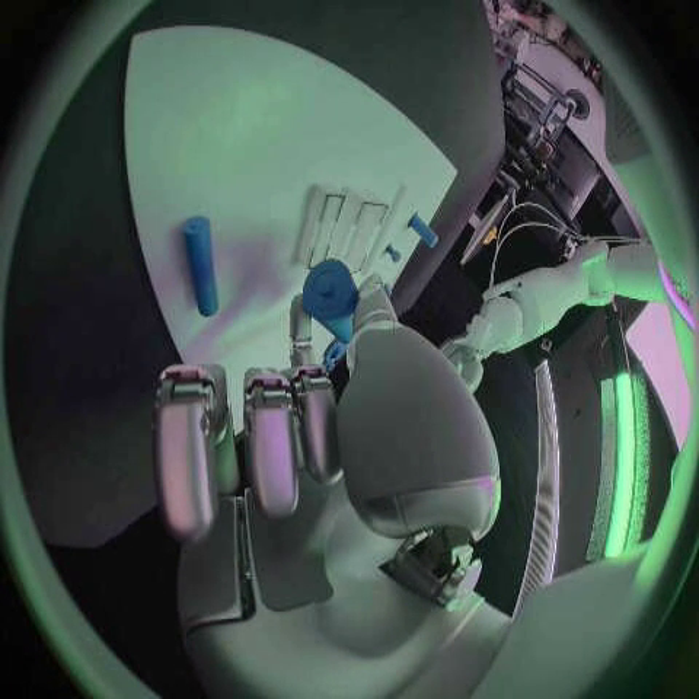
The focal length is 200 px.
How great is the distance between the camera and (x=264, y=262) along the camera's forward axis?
134mm

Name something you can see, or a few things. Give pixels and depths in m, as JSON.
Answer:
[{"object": "blue cylinder", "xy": [200, 265], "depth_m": 0.081}]

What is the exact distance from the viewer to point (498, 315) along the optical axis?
304 mm

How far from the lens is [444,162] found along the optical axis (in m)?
0.206

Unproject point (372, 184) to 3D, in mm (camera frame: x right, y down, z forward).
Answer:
(25, -121, 156)

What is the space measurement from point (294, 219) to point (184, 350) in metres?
0.117

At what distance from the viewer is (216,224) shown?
0.292 ft

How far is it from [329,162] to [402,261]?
26.0cm

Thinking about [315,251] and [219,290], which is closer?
[219,290]

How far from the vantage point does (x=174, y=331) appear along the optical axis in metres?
0.104

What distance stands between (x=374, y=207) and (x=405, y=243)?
16.6 centimetres

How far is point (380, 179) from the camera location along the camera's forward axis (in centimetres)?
15.9

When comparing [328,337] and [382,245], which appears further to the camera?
[328,337]

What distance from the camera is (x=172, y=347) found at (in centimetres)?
11.3

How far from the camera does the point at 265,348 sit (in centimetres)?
20.3

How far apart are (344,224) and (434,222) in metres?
0.276

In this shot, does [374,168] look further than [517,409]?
No

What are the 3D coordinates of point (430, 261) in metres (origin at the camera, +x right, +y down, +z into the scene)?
(0.253, -0.205, 0.528)
